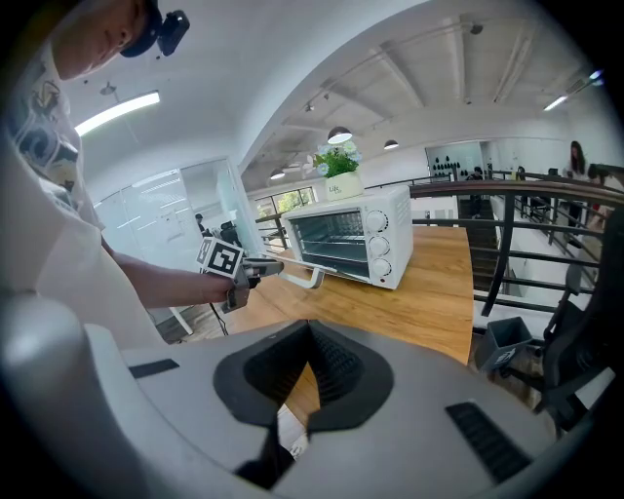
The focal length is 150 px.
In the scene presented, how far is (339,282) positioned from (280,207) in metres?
5.179

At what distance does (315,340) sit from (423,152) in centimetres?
625.0

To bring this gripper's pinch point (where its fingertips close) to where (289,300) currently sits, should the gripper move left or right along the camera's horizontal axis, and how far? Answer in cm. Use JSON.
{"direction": "left", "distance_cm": 7.5}

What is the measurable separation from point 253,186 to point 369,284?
16.345 ft

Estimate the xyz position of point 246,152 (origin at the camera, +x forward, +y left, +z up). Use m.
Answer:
(2.193, 1.153, 1.668)

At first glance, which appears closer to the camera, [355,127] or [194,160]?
[194,160]

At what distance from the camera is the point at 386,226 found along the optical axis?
317 millimetres

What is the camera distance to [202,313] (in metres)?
1.974

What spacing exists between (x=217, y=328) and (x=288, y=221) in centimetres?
190.8

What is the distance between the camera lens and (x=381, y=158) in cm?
488.2

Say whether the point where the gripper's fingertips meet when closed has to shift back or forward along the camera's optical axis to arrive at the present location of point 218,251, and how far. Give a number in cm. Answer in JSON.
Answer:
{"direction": "forward", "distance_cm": 15.1}

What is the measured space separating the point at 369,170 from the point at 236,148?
5093 millimetres

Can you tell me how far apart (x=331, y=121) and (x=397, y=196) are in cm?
505.5

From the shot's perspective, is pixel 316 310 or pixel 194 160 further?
pixel 194 160

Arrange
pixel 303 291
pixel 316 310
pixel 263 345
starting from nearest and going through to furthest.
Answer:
pixel 263 345 → pixel 316 310 → pixel 303 291

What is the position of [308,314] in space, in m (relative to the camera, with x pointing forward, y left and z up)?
(0.417, 0.010, -0.200)

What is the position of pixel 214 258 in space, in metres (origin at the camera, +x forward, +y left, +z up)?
(0.251, 0.187, -0.022)

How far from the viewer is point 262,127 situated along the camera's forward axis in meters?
1.608

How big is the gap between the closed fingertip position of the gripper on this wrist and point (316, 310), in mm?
346

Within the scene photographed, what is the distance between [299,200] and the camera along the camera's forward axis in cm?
582.0

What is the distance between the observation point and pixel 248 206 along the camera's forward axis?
2912 mm

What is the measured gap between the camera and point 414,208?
413.7 cm

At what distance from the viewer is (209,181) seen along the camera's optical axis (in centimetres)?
264.4

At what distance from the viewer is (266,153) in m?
4.385

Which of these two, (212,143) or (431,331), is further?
(212,143)

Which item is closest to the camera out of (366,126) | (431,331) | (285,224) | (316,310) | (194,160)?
(431,331)

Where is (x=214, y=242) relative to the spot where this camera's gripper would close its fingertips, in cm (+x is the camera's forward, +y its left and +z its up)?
(14.6, 18.2, 6.3)
